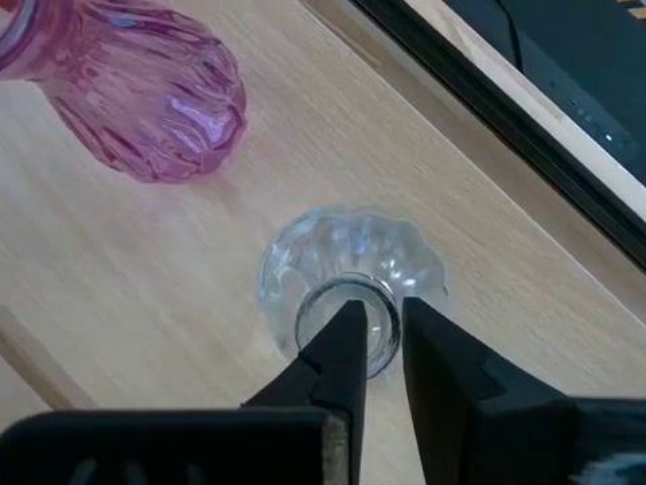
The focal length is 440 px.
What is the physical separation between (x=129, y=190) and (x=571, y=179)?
0.283m

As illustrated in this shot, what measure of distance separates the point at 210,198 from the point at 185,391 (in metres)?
0.088

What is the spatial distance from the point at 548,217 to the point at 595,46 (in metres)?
1.014

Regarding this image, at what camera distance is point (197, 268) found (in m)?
0.198

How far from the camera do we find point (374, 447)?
0.188 meters

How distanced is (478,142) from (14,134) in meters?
0.283

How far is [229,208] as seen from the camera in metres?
0.195

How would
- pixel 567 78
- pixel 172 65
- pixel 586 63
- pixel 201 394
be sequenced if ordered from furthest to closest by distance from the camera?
pixel 586 63 → pixel 567 78 → pixel 201 394 → pixel 172 65

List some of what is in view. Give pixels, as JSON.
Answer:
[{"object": "clear vase", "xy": [347, 256]}]

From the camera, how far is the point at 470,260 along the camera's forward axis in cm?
18.0

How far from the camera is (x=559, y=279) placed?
17.5 cm

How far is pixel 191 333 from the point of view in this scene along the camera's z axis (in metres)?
0.199

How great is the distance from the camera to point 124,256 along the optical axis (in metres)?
0.203

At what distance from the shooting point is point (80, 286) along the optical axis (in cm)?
20.6

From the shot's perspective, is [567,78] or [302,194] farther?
[567,78]

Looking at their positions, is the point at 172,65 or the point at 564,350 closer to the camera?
the point at 172,65

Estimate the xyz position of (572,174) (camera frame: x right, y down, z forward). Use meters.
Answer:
(0.176, -0.048, 0.298)

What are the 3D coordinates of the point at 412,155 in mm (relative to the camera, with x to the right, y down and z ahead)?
(38, -37, 183)
